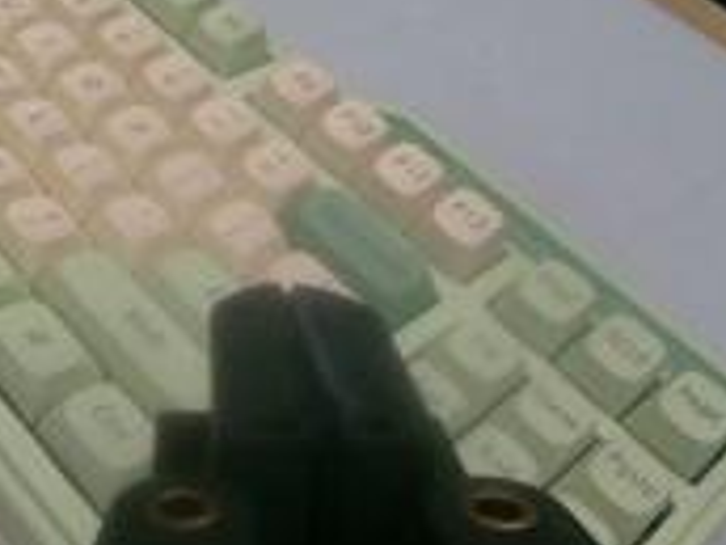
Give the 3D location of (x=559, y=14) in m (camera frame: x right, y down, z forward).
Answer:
(0.080, -0.108, 0.413)

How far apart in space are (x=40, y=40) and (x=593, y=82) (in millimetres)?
227

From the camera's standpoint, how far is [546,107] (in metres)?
0.354

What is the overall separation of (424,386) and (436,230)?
0.045 metres

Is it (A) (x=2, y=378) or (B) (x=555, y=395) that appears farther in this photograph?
(B) (x=555, y=395)

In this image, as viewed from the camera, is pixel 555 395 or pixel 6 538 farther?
pixel 555 395

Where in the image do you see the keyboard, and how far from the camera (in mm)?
(124, 149), 212 mm

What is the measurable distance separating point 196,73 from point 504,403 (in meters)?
0.111

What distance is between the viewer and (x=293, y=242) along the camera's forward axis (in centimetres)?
21.2

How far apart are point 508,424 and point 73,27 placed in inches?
5.90

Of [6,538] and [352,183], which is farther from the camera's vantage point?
[352,183]

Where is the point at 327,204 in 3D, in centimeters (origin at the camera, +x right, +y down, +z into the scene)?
(-0.9, -1.5, 21.5)

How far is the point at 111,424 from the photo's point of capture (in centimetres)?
15.9

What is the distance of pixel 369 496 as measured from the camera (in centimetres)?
7.7

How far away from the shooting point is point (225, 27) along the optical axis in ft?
0.816

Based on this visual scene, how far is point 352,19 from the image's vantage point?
35.7cm

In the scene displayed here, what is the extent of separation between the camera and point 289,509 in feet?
0.256

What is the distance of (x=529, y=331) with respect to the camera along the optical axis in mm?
212
